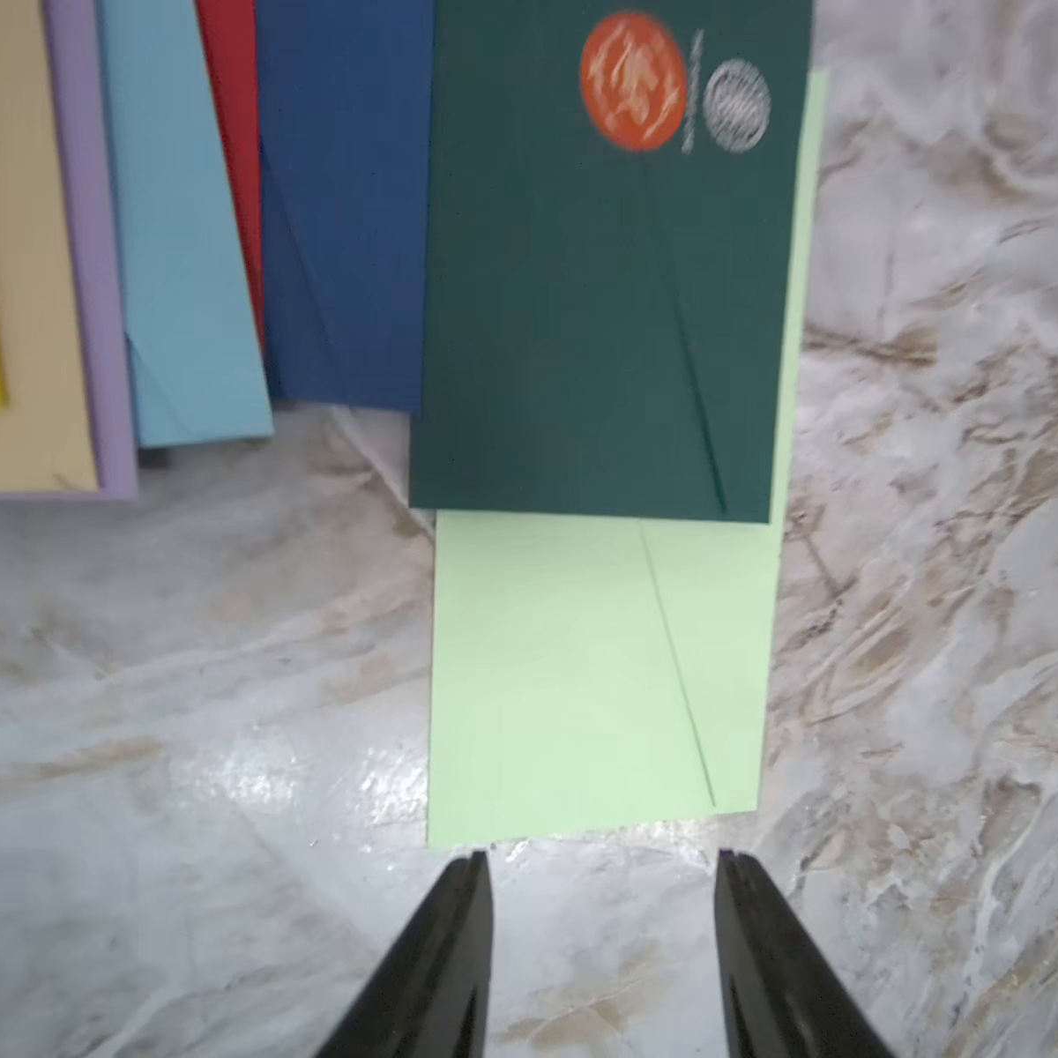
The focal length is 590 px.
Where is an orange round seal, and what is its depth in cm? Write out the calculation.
Position in the image: (631, 56)
Endpoints: (581, 81), (686, 81)
Apparent size = 686 - 581 = 105 px
Real size ≈ 3.0 cm
Depth = focal length × real size / apparent size = 590 × 3.0 / 105 = 16.9 cm
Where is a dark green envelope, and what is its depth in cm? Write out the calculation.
Position in the image: (608, 258)
Endpoints: (429, 243), (787, 264)
Apparent size = √((787 - 429)² + (264 - 243)²) = 359 px
Real size ≈ 10.6 cm
Depth = focal length × real size / apparent size = 590 × 10.6 / 359 = 17.4 cm
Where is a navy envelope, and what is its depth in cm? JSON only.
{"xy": [344, 56], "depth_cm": 14.0}
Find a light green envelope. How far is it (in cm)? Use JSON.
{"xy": [602, 622], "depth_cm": 18.2}
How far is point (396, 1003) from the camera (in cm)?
6.5
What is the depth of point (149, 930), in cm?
15.4
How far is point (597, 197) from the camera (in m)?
0.163
